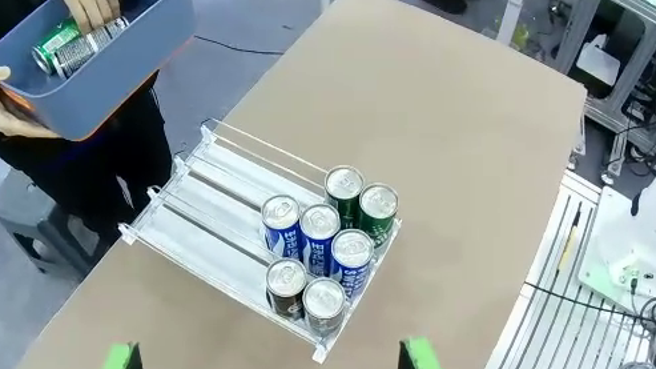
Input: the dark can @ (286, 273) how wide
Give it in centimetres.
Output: roughly 4.7 cm
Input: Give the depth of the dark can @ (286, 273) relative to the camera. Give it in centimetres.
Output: roughly 58.9 cm
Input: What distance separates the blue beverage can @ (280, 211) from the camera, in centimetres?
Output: roughly 61.5 cm
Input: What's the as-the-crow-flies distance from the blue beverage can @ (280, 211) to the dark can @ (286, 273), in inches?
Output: roughly 3.2 in
